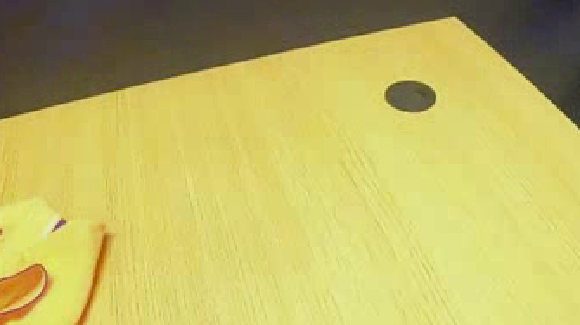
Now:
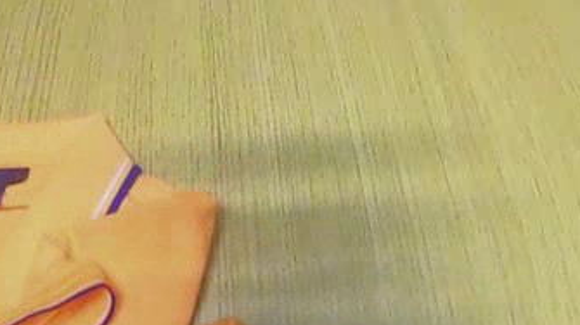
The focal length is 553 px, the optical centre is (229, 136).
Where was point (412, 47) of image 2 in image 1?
[229, 133]
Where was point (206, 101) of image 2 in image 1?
[103, 182]
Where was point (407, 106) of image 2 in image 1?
[223, 166]
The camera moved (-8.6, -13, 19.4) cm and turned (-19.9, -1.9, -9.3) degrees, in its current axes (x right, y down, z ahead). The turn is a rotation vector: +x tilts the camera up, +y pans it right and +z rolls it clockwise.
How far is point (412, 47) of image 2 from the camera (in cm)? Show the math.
Same point in image 1: (229, 133)
Lens distortion: too large to triangulate
Depth ≈ 34.6 cm
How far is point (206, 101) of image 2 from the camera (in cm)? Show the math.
Same point in image 1: (103, 182)
Lens distortion: too large to triangulate
Depth ≈ 33.3 cm
